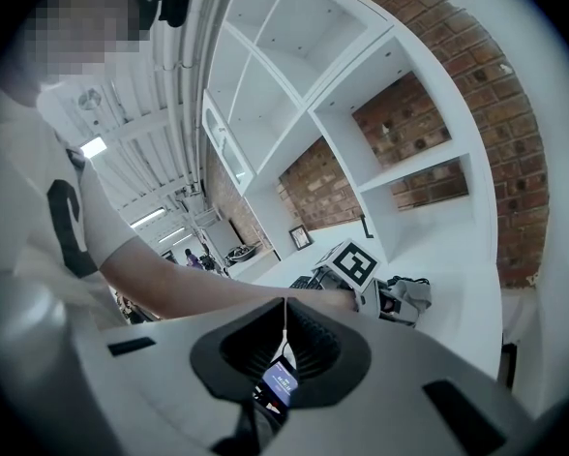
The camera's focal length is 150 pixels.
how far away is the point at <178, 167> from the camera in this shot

The camera sees the point at <178, 167> at a depth of 260.1 cm.

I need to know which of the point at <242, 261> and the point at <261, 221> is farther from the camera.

Of the point at <242, 261> and the point at <261, 221>, the one sitting further away is the point at <242, 261>.

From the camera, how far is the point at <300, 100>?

The camera's distance to the point at <300, 100> comes out to 31.9 cm.

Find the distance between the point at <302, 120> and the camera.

The point at <302, 120> has a depth from the camera of 37.5 cm.

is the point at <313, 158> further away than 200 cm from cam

Nope

